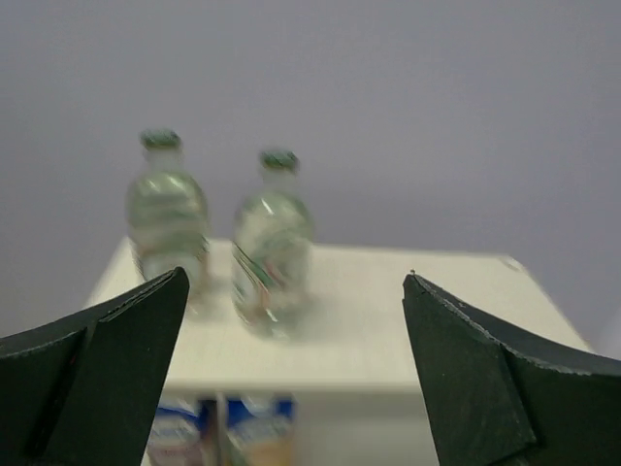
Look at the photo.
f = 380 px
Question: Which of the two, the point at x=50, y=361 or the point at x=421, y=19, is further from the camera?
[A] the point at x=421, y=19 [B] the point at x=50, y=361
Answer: A

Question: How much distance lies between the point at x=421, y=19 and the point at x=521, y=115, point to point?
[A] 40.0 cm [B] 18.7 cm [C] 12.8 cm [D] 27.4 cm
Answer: B

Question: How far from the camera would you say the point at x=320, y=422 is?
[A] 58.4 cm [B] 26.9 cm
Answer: A

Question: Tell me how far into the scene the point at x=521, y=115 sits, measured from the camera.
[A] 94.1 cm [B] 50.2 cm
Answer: B

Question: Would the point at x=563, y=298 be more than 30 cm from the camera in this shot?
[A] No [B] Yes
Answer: B

